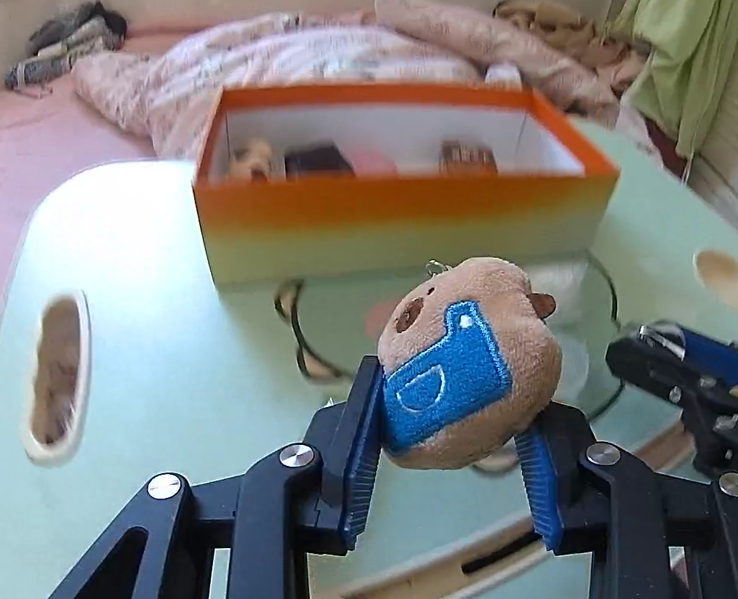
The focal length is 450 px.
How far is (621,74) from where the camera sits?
2.455 feet

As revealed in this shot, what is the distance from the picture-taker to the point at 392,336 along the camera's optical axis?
0.373ft

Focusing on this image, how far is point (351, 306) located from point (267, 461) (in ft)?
0.54

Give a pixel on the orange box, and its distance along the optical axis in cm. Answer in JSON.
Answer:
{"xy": [402, 201], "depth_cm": 21.8}

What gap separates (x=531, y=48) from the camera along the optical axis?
0.50 meters

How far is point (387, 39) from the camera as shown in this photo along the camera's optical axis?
52.3 cm

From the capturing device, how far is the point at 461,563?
15.7 cm

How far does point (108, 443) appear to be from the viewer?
17.5cm

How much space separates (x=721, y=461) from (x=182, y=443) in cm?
20.5

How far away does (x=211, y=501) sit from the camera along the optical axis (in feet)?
0.25

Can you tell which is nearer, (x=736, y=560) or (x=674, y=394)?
(x=736, y=560)

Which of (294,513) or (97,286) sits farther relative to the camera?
(97,286)

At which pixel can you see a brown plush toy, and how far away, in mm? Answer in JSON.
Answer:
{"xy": [467, 361], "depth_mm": 94}

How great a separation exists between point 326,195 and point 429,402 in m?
0.14

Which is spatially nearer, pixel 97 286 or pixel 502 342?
pixel 502 342

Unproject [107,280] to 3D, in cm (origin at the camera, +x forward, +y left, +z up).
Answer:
(24.1, 16.1, 0.8)

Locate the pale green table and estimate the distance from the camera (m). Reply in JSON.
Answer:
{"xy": [169, 354], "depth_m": 0.212}

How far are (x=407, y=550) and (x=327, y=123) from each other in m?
0.28

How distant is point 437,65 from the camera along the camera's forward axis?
493 millimetres

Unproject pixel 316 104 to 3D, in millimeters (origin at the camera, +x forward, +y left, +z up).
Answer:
(296, 41, 137)
